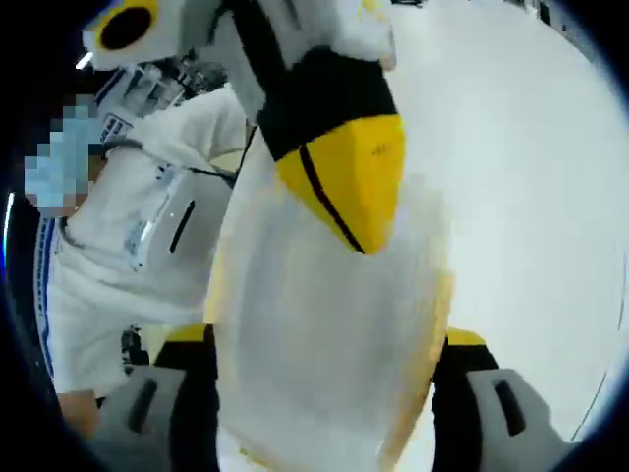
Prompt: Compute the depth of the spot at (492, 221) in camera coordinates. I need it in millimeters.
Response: 113 mm

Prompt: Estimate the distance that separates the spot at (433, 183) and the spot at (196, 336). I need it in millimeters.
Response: 185 mm

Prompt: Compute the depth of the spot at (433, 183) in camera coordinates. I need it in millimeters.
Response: 141 mm

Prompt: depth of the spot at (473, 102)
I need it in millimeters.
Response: 125 mm

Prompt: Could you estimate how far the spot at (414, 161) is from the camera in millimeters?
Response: 152 mm

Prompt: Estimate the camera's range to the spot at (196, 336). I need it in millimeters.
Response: 79 mm

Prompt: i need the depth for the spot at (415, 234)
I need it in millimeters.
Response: 142 mm

